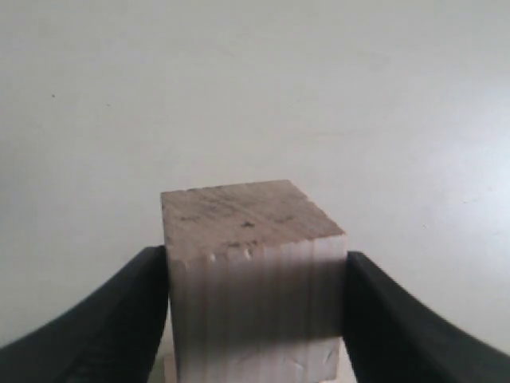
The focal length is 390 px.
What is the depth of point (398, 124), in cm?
26.8
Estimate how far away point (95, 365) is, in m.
0.068
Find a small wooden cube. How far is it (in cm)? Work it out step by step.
Pixel: (257, 254)
Opposite edges: (170, 292), (343, 277)
Size in the image = sqrt((343 - 170)^2 + (292 - 277)^2) = 174 px
True size: about 4.9 cm
Distance from the camera = focal length * true size / size in the image = 390 * 4.9 / 174 = 11.0 cm
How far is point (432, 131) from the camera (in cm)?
27.7
